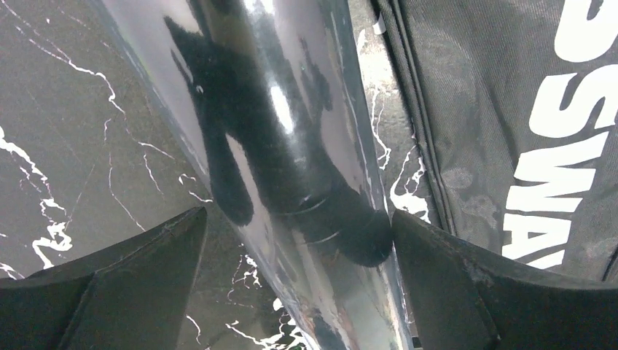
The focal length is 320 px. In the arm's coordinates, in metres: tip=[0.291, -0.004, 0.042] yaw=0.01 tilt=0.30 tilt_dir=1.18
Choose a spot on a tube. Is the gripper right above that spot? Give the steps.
Tube: at (291, 146)
Where the gripper would land: (298, 215)
Error right in the image ≈ -0.005 m
Error up in the image ≈ 0.053 m
Image right, in the arm's axes = (cos(yaw), sin(yaw)) = (cos(0.01), sin(0.01)) = (1.000, 0.010)
Image up, in the arm's axes = (-sin(yaw), cos(yaw)) = (-0.010, 1.000)
Move = error right × image right + error up × image up = -0.005 × (1.000, 0.010) + 0.053 × (-0.010, 1.000) = (-0.006, 0.053) m
New position = tip + move = (0.291, -0.004) + (-0.006, 0.053) = (0.285, 0.049) m
Length of the move = √((-0.006)² + 0.053²) = 0.053 m
Lined up (within 0.02 m)? 0.053 ≥ 0.02, so no
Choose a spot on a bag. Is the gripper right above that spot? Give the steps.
Bag: at (510, 109)
Where the gripper would land: (298, 215)
Error right in the image ≈ 0.103 m
Error up in the image ≈ 0.042 m
Image right, in the arm's axes = (cos(yaw), sin(yaw)) = (cos(0.01), sin(0.01)) = (1.000, 0.010)
Image up, in the arm's axes = (-sin(yaw), cos(yaw)) = (-0.010, 1.000)
Move = error right × image right + error up × image up = 0.103 × (1.000, 0.010) + 0.042 × (-0.010, 1.000) = (0.103, 0.043) m
New position = tip + move = (0.291, -0.004) + (0.103, 0.043) = (0.394, 0.039) m
Length of the move = √(0.103² + 0.043²) = 0.112 m
Lined up (within 0.02 m)? 0.112 ≥ 0.02, so no
